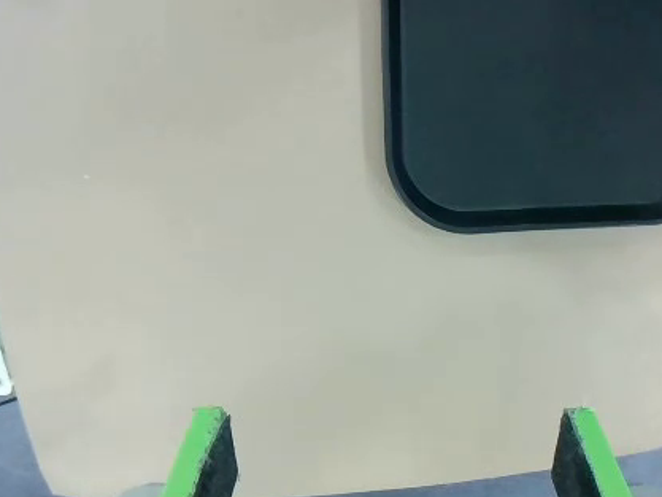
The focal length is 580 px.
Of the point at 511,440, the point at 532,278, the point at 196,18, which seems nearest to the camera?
the point at 196,18

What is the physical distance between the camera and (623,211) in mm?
400

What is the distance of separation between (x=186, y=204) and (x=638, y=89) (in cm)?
34.2

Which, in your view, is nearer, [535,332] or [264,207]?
[264,207]

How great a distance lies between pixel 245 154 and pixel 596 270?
280mm

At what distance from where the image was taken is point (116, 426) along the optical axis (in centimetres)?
43.1

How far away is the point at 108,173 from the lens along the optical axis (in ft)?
1.25

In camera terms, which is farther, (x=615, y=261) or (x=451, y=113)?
(x=615, y=261)

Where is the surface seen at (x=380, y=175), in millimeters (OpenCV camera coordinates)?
(33, -50, 391)

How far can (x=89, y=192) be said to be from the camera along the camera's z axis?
38.5 cm

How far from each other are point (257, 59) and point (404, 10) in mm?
102

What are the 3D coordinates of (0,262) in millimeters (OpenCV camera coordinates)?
(-256, 7, 393)

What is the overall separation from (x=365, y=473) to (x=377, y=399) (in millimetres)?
73

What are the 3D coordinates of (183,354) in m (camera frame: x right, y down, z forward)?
(-0.112, 0.078, 0.418)

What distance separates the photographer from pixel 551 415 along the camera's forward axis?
1.472ft

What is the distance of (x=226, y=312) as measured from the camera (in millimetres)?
411

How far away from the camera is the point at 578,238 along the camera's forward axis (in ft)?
1.34

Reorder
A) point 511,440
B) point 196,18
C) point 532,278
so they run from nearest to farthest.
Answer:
point 196,18, point 532,278, point 511,440

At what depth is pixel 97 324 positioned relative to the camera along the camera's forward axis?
1.343ft

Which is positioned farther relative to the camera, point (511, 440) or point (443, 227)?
point (511, 440)

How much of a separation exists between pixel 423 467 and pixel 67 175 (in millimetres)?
364

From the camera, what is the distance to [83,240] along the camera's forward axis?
393mm

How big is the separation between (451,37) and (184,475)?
1.102ft
